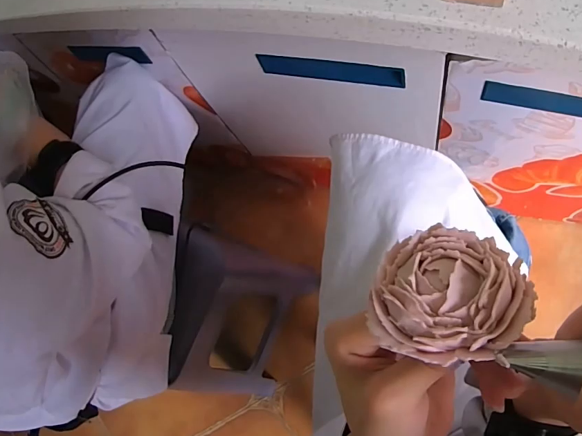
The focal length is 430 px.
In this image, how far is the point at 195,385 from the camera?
1056mm

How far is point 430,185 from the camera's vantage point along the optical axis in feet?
1.307

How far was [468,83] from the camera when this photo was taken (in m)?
0.505

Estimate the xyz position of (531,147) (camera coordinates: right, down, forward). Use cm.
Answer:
(38.9, -11.2, 61.0)

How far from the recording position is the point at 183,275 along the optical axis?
67.7 centimetres

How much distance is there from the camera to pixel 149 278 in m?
0.578

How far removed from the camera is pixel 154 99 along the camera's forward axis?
67.4 centimetres

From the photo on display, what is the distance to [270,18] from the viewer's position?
34.4cm

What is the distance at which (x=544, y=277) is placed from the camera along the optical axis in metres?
0.972

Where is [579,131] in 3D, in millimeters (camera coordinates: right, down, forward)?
(420, -123, 513)

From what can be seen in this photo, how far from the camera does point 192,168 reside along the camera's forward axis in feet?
3.692
